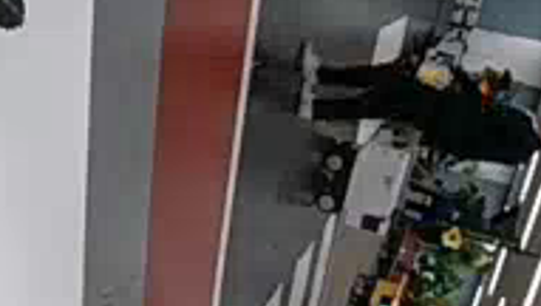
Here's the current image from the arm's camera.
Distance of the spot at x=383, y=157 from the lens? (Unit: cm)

526.0

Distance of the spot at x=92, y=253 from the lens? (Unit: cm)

214.1

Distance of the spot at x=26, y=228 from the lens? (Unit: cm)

46.8

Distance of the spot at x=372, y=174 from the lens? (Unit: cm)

530.4

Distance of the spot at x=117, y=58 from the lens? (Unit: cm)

198.6

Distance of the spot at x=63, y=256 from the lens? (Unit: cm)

52.4

